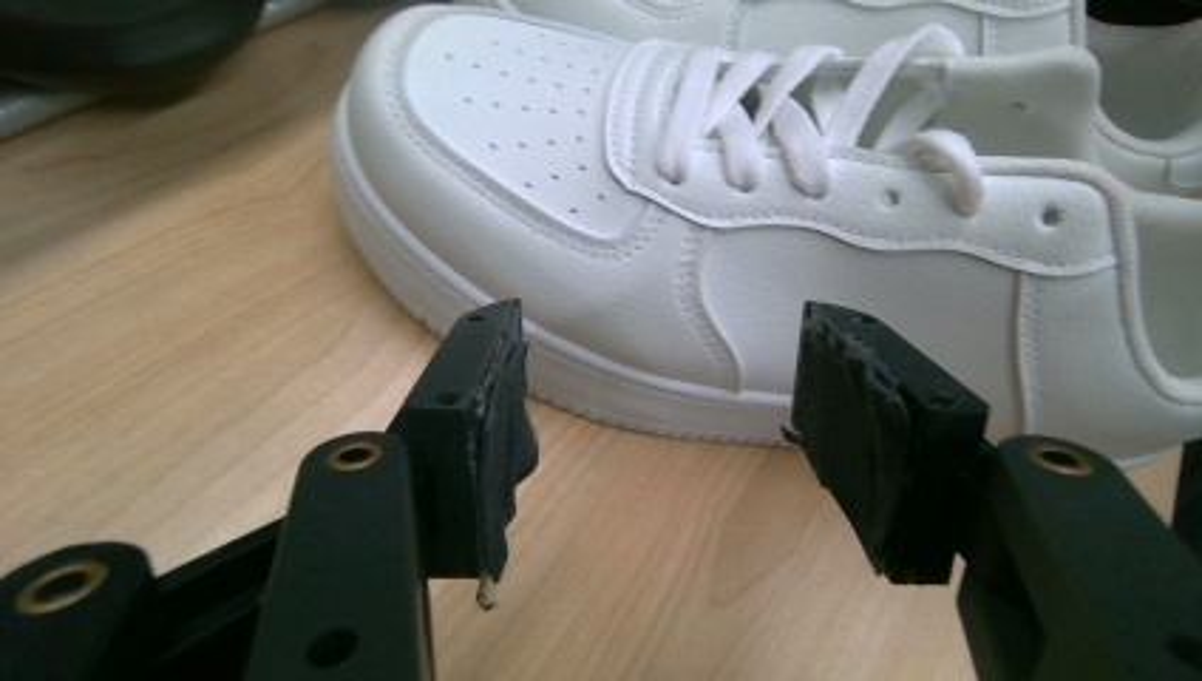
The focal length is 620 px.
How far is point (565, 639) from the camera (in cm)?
15.5
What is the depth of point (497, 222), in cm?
14.7
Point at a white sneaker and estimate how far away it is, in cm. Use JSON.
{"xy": [565, 177], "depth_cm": 14.9}
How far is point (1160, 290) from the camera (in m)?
0.135
